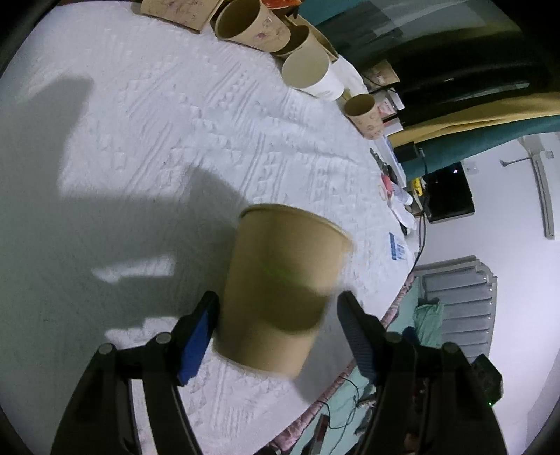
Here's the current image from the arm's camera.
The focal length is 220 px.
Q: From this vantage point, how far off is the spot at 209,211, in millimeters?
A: 137 mm
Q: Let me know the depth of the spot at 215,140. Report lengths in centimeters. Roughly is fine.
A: 15 cm
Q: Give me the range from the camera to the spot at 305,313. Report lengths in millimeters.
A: 88 mm
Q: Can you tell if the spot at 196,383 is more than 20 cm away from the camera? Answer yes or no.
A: No
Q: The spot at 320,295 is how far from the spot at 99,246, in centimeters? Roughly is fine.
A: 11 cm
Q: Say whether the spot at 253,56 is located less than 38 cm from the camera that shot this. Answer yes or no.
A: Yes
